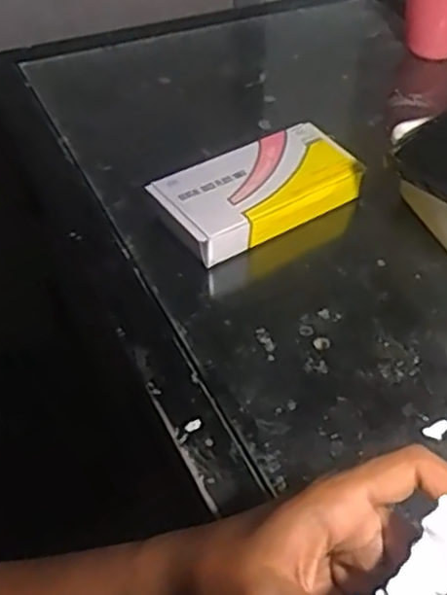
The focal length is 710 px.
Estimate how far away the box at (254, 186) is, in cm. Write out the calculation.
Opposite edges: (170, 229), (344, 148)
Physical span: about 15.3 cm
Span in the image = sqrt((344 - 170)^2 + (229 - 148)^2) = 192 px
Distance from the camera = focal length * physical span / span in the image = 710 * 15.3 / 192 = 56.6 cm
